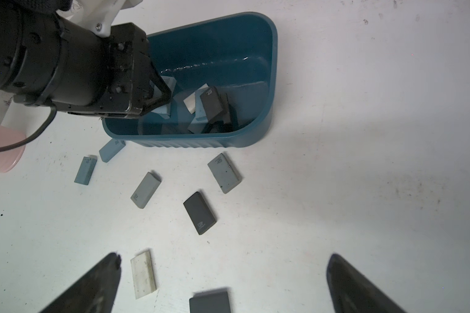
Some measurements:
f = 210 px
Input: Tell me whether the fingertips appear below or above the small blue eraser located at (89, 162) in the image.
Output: Below.
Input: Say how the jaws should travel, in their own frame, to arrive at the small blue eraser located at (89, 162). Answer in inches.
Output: 9.1 left, 3.7 down, 9.8 forward
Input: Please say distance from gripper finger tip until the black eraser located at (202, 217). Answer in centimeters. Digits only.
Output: 16.9
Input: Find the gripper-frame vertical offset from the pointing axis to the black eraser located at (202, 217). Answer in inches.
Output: 4.0 down
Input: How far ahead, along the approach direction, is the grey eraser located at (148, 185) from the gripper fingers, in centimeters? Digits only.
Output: 18.6
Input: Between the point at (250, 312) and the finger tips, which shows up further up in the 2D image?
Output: The finger tips.
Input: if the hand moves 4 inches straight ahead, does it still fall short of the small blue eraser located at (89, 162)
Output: Yes.
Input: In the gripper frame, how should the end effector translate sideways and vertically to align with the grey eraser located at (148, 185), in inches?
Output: 4.2 left, 3.7 down
